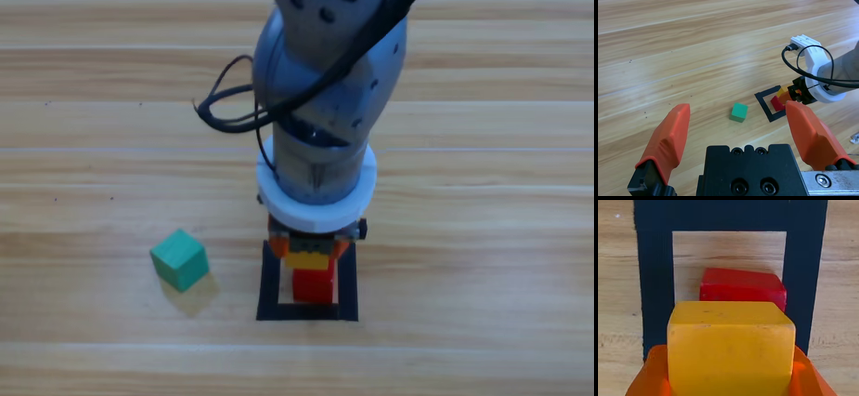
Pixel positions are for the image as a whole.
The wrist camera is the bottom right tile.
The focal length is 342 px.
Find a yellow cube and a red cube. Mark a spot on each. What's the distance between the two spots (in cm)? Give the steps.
Yellow cube: pixel (730, 361), depth ≈ 11.3 cm
Red cube: pixel (741, 287), depth ≈ 15.7 cm
Gap across the image ≈ 3.2 cm
Depth gap = 15.7 - 11.3 = 4.4 cm
Straight-line distance = √(gap across the image² + depth gap²) = √(3.2² + 4.4²) = 5.4 cm
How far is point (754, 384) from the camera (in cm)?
11.6
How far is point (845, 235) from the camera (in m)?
0.184
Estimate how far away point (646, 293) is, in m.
0.201
